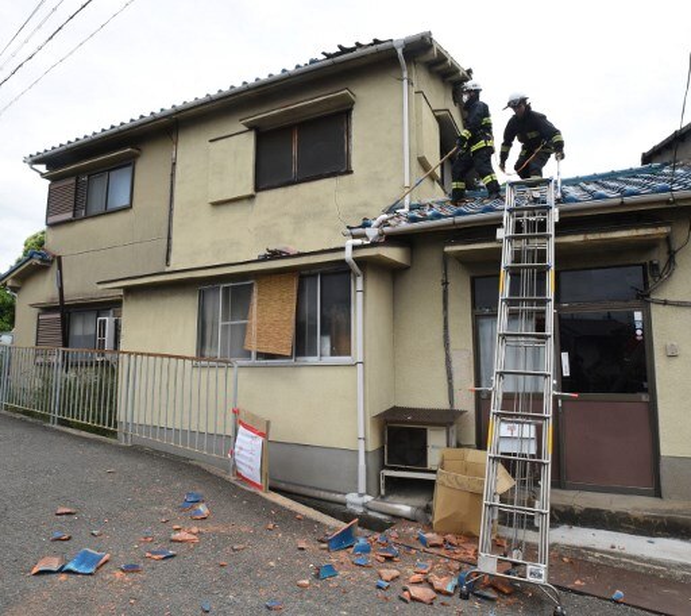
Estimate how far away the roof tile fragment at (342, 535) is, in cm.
458.6
